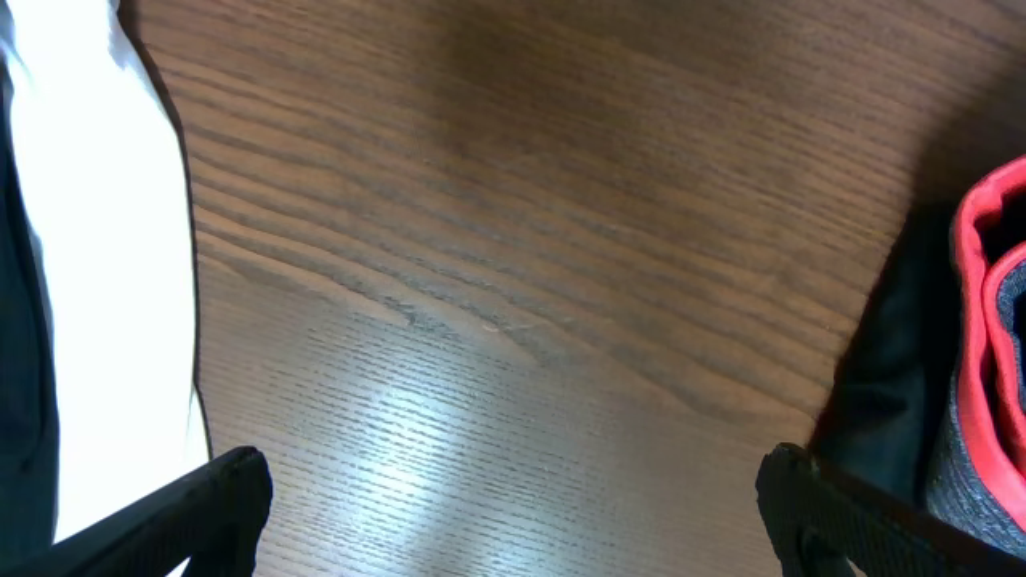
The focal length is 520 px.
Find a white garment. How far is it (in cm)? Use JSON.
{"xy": [98, 151], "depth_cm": 20.8}
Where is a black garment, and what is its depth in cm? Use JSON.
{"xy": [26, 367], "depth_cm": 21.5}
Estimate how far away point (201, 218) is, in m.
0.223
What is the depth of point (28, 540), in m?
0.229
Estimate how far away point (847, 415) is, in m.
0.241
